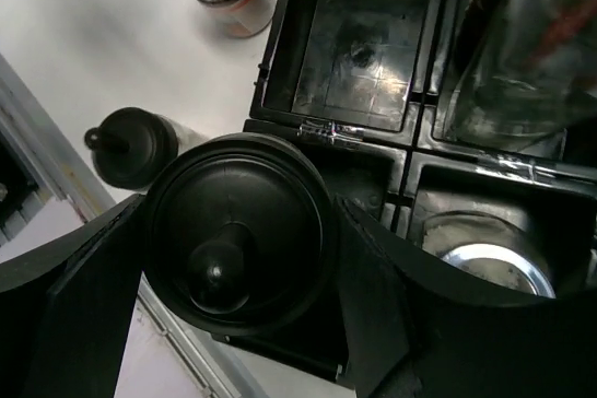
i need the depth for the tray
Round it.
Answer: ~33 cm
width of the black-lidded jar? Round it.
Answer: ~6 cm
